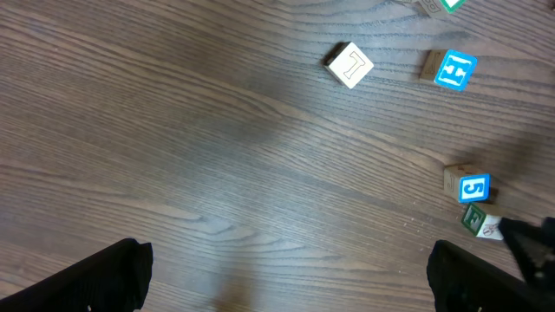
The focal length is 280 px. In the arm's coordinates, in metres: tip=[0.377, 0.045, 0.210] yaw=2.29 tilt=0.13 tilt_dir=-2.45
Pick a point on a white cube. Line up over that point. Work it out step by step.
White cube: pixel (349, 65)
Spot straight below the gripper: (277, 123)
Offset right in the picture ≈ 0.065 m
Offset up in the picture ≈ 0.061 m
Picture right, in the arm's axes = (cos(yaw), sin(yaw)) = (cos(2.29), sin(2.29)) = (-0.659, 0.752)
Picture up, in the arm's axes = (-sin(yaw), cos(yaw)) = (-0.752, -0.659)
Move = offset right · picture right + offset up · picture up = 0.065 · (-0.659, 0.752) + 0.061 · (-0.752, -0.659) = (-0.089, 0.009) m
Goal = tip + move = (0.377, 0.045) + (-0.089, 0.009) = (0.288, 0.054) m
Length of the move = √((-0.089)² + 0.009²) = 0.089 m
Lined up before moving (within 0.02 m)? 0.089 ≥ 0.02, so no
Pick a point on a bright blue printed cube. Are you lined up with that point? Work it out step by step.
Bright blue printed cube: pixel (449, 65)
Spot straight below the gripper: (277, 123)
Offset right in the picture ≈ 0.155 m
Offset up in the picture ≈ 0.062 m
Picture right, in the arm's axes = (cos(yaw), sin(yaw)) = (cos(2.29), sin(2.29)) = (-0.659, 0.752)
Picture up, in the arm's axes = (-sin(yaw), cos(yaw)) = (-0.752, -0.659)
Move = offset right · picture right + offset up · picture up = 0.155 · (-0.659, 0.752) + 0.062 · (-0.752, -0.659) = (-0.149, 0.076) m
Goal = tip + move = (0.377, 0.045) + (-0.149, 0.076) = (0.228, 0.121) m
Length of the move = √((-0.149)² + 0.076²) = 0.167 m
Lined up (within 0.02 m)? 0.167 ≥ 0.02, so no
